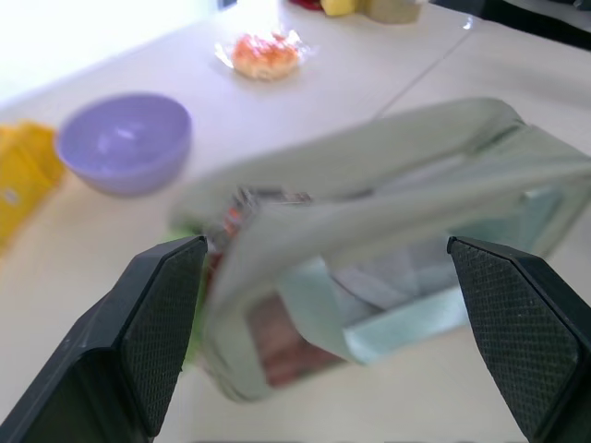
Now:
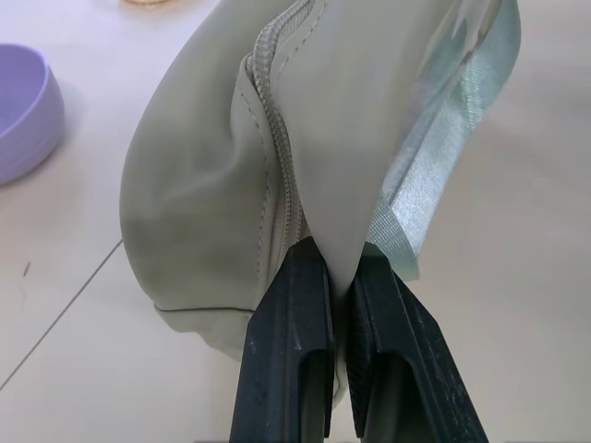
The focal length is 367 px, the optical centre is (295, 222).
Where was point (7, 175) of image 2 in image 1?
[135, 190]
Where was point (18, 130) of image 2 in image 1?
[160, 162]
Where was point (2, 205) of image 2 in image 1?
[124, 210]
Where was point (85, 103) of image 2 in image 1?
[196, 146]
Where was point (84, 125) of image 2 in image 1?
[194, 162]
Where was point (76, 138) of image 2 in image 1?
[186, 172]
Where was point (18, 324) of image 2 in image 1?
hidden
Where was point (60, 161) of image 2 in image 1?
[172, 187]
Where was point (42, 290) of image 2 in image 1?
hidden
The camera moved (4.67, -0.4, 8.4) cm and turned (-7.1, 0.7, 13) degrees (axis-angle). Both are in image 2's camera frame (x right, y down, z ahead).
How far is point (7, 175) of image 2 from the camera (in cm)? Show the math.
Same point in image 1: (135, 190)
Lens distortion: small
Without the rotation = (135, 190) rotated by (7.1, -0.7, -13) degrees = (119, 182)
Disparity in x = 119 - 7 = 112 px
Pixels from centre = 119 - 295 = -176 px
Depth = (focal length * move right - pixels from centre * move ahead) / disparity = (367 * 4.67 - (-176) * 8.4) / 112 = (1713.89 - (-1478.4)) / 112 = 3192.29 / 112 = 28.5 cm
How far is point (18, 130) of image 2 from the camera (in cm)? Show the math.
Same point in image 1: (160, 162)
Lens distortion: too large to triangulate
Estimated depth ≈ 25.2 cm
